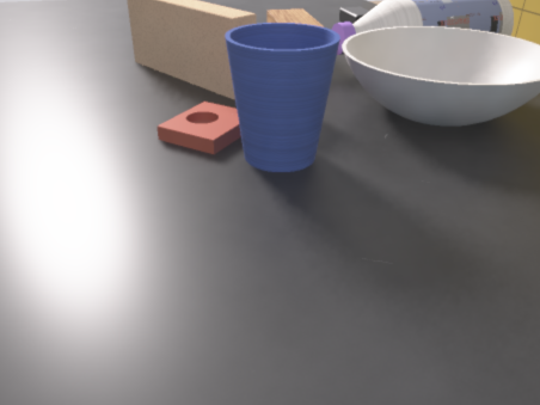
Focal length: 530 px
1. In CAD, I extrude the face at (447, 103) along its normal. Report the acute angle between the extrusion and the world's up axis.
about 55°
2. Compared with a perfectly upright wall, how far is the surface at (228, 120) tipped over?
about 90°
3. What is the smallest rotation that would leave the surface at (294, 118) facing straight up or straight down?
about 82°
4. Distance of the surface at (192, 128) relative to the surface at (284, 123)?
about 9 cm
